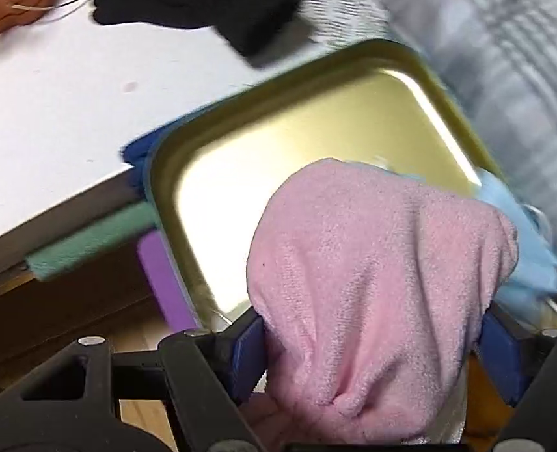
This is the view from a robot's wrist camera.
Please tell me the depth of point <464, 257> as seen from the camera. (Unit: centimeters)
12.6 cm

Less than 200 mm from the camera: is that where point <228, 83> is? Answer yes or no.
no

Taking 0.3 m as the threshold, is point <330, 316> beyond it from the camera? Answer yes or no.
no

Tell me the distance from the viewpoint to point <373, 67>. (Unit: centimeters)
33.0 cm

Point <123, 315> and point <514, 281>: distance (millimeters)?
524 mm

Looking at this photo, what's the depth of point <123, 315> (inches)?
24.7 in

